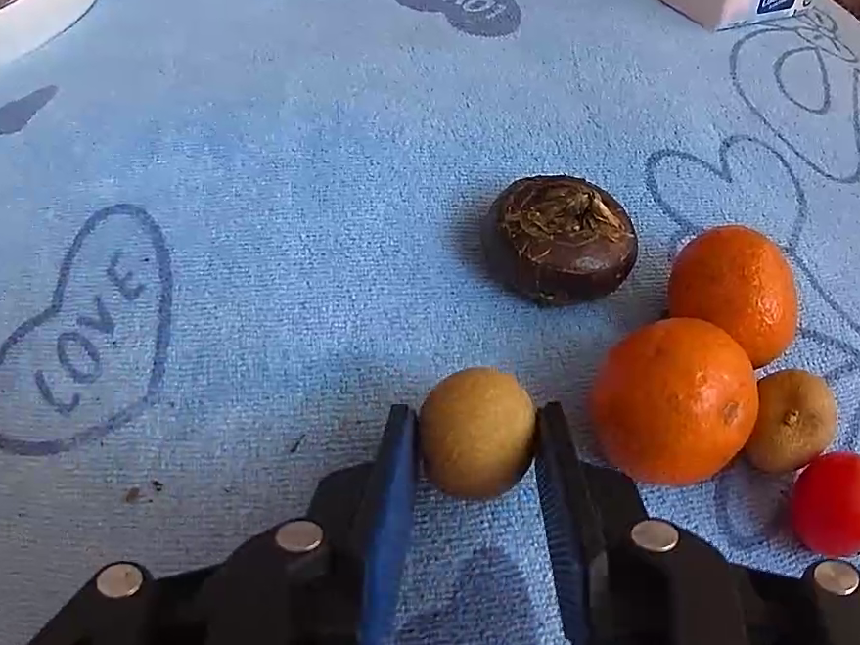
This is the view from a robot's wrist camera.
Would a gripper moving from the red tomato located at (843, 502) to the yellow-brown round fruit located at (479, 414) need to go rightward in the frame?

no

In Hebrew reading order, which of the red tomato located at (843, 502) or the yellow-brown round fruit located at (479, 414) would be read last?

the yellow-brown round fruit

